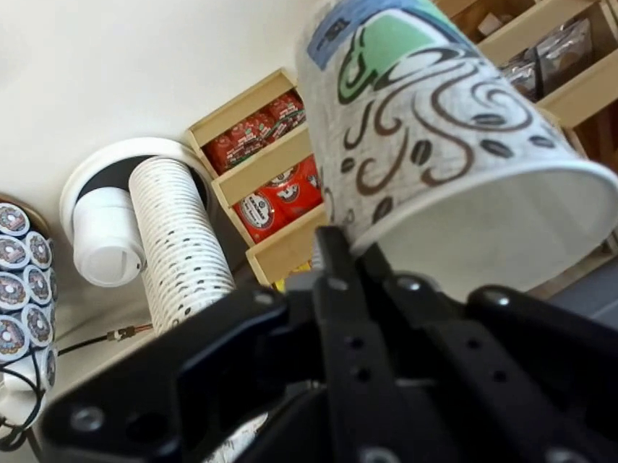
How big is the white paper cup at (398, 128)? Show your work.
Physical size ≈ 12.6 cm
Endpoints: (300, 36), (554, 276)
Size in the image = √((554 - 300)² + (276 - 36)²) = 349 px
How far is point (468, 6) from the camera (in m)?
0.72
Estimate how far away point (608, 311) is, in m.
0.57
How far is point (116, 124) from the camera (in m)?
0.70
